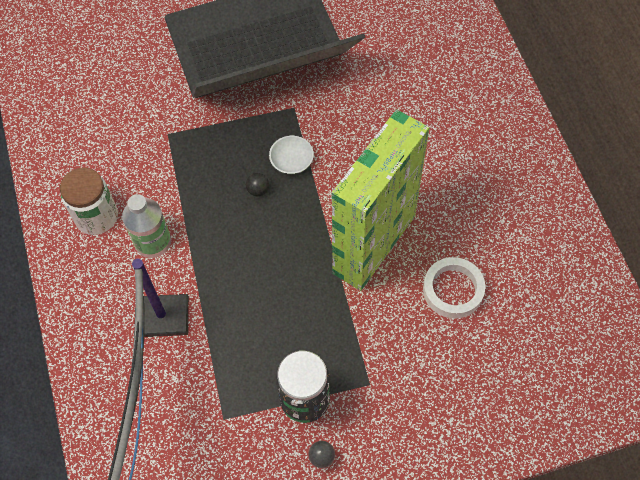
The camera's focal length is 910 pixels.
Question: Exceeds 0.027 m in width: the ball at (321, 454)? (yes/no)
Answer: Yes

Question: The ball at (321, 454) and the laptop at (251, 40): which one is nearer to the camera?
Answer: The ball

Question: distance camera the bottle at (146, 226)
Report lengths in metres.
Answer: 1.53 m

